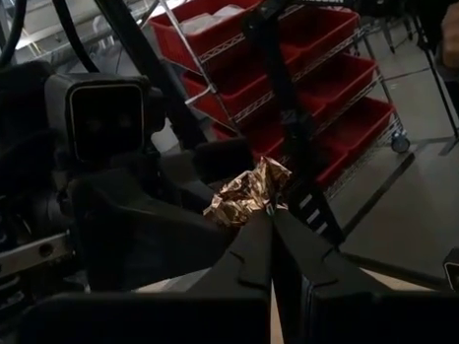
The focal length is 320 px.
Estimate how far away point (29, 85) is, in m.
0.204
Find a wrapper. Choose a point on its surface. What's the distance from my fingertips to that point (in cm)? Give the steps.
Where the fingertips would meet: at (265, 226), depth ≈ 11.0 cm
Wrapper: at (249, 195), depth ≈ 10.7 cm
Ahead = object depth − fingertip depth = 10.7 − 11.0 = -0.3 cm
Right of the fingertips ≈ -0.5 cm
Down from the fingertips ≈ -1.1 cm
Total distance = √(ahead² + right² + down²) = √((-0.3)² + (-0.5)² + (-1.1)²) = 1.2 cm
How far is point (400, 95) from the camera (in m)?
3.183
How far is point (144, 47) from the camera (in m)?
0.578
